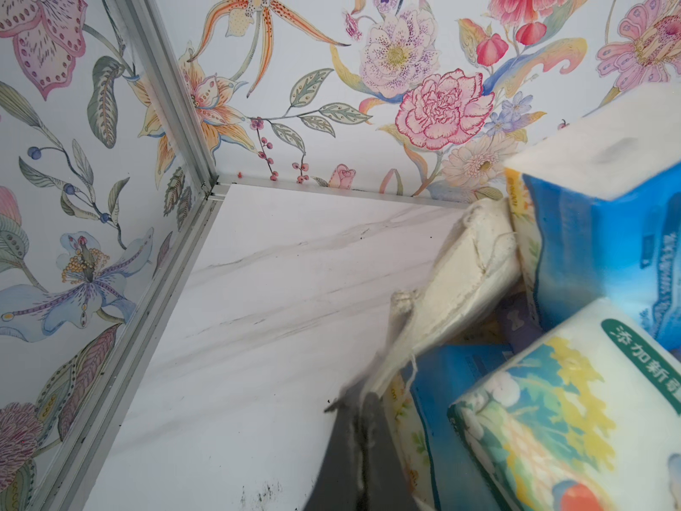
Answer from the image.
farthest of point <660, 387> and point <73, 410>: Point <73, 410>.
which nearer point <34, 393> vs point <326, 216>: Point <34, 393>.
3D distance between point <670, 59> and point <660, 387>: 55.6 centimeters.
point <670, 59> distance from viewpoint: 37.7 centimeters.
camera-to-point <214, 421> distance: 35.1 centimeters.
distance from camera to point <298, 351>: 39.8 centimeters.
